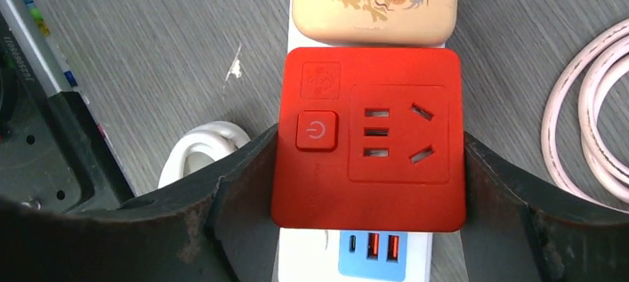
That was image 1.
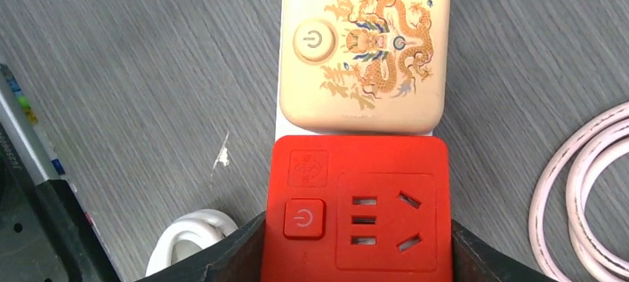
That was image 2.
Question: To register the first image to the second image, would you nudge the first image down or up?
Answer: down

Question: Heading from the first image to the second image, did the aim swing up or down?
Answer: up

